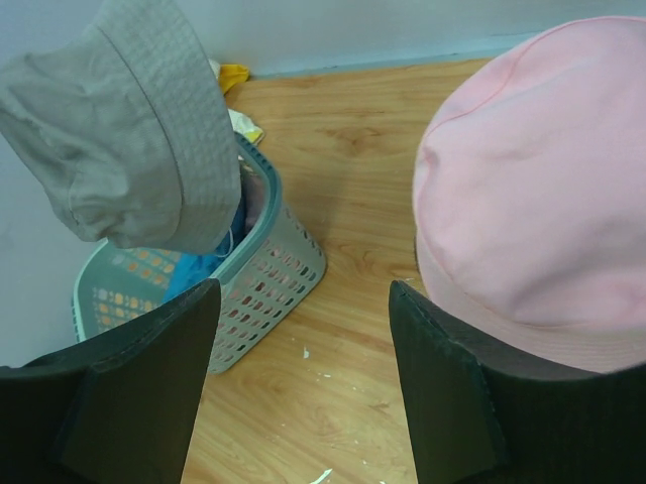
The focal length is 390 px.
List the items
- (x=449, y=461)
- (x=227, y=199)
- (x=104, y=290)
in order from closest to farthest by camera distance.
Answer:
(x=449, y=461), (x=227, y=199), (x=104, y=290)

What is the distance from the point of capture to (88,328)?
0.46 metres

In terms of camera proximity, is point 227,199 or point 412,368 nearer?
point 412,368

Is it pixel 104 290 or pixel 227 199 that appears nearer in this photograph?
pixel 227 199

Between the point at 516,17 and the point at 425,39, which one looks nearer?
the point at 516,17

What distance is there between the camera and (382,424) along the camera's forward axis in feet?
1.36

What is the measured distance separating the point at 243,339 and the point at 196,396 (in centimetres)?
39.0

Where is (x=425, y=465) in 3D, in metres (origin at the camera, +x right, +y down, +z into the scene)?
(0.027, 0.058, 0.100)

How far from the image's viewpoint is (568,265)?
180mm

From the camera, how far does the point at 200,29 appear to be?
798 millimetres

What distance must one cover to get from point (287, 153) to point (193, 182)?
1.255ft

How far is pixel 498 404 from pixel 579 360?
197 millimetres

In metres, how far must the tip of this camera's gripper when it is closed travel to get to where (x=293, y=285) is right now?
0.34

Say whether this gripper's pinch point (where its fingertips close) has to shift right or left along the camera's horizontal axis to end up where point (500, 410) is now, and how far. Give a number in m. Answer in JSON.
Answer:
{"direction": "right", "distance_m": 0.034}

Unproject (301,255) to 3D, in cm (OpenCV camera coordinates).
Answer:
(-2.3, 1.9, 47.3)

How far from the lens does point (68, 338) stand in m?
0.77

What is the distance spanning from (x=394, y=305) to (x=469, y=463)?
7.0cm

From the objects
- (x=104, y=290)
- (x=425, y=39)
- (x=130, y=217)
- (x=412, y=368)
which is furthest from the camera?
(x=425, y=39)

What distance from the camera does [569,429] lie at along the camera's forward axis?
1.90 inches

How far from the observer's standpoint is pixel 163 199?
1.016ft

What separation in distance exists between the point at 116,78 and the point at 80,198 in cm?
9.0

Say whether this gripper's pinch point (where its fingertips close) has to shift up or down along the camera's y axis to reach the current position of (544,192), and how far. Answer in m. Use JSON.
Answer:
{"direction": "up", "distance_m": 0.042}

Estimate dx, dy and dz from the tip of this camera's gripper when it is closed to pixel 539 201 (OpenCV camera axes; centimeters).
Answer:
(10.9, -3.8, 3.4)

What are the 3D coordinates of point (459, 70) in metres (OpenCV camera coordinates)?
(0.207, -0.252, 0.579)

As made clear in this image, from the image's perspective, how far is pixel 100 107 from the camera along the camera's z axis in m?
0.27

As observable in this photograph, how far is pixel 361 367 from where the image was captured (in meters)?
0.45

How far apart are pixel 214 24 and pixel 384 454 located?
0.79 meters
